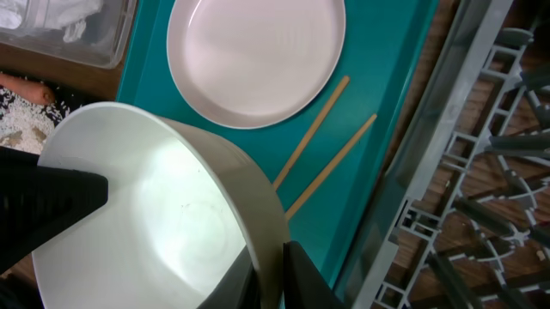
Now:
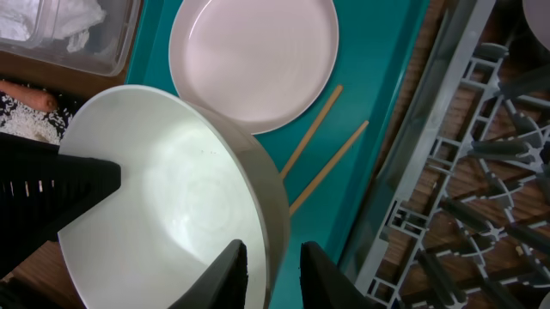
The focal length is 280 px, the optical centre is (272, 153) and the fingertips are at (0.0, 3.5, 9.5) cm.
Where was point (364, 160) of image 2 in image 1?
[372, 157]
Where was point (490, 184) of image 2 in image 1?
[509, 184]
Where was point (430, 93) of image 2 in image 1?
[446, 84]
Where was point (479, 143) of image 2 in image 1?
[498, 138]
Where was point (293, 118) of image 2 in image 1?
[296, 110]
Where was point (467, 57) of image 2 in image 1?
[488, 45]
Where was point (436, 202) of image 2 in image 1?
[449, 201]
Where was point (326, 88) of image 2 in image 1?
[331, 80]
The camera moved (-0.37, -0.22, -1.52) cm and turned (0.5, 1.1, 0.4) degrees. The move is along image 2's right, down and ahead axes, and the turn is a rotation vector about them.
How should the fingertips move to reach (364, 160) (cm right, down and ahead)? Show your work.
In image 1: (372, 157)
Lens distortion: small
With the camera's turn undone = (372, 157) rotated by (-0.5, -1.1, -0.4) degrees = (366, 159)
Parallax in x = 366 − 364 = 2 px, too small to triangulate
Depth ≈ 26.6 cm
Right of the camera = (x − centre x) × depth ÷ focal length = (364 − 272) × 26.6 ÷ 280 = 8.7 cm
Down from the camera = (y − centre y) × depth ÷ focal length = (160 − 153) × 26.6 ÷ 280 = 0.7 cm
From the fingertips = (right, down, depth) − fingertips = (8.7, 0.7, 26.6) − (0.0, 3.5, 9.5) = (8.7, -2.8, 17.1) cm
Between the fingers? no
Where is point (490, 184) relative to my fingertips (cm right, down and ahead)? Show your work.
In image 1: (509, 184)
Lens distortion: small
With the camera's turn undone = (509, 184) rotated by (-0.5, -1.1, -0.4) degrees = (500, 184)
Parallax in x = 500 − 490 = 10 px
Pixels from centre = 500 − 272 = 228 px
Depth = (focal length × move right − pixels from centre × move ahead) ÷ parallax = (280 × (-0.37) − 228 × (-1.52)) ÷ 10 = (-103.6 − (-346.56)) ÷ 10 = 242.96 ÷ 10 = 24.3 cm
Right of the camera ≈ 19.2 cm
Down from the camera ≈ 2.8 cm
From the fingertips = (right, down, depth) − fingertips = (19.2, 2.8, 24.3) − (0.0, 3.5, 9.5) = (19.2, -0.7, 14.8) cm
Between the fingers? no
